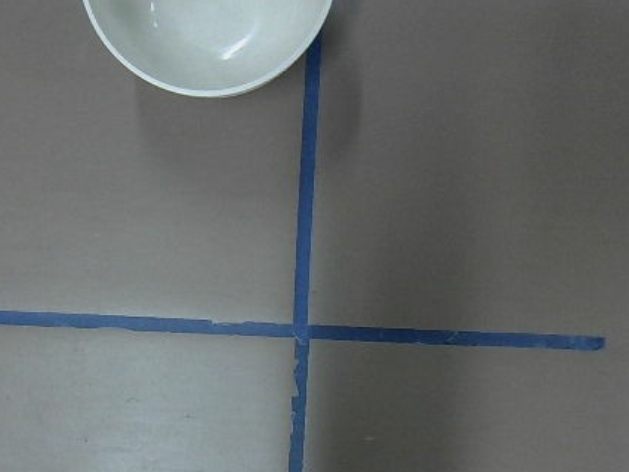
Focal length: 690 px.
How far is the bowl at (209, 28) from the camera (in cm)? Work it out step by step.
True span ≈ 12.9 cm
Edges: (102, 41), (313, 41)
Span in the image = 313 - 102 = 211 px
Depth = focal length · true span / span in the image = 690 · 12.9 / 211 = 42.2 cm
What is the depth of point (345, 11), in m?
0.452
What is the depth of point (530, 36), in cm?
44.8
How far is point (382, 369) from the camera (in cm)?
48.4
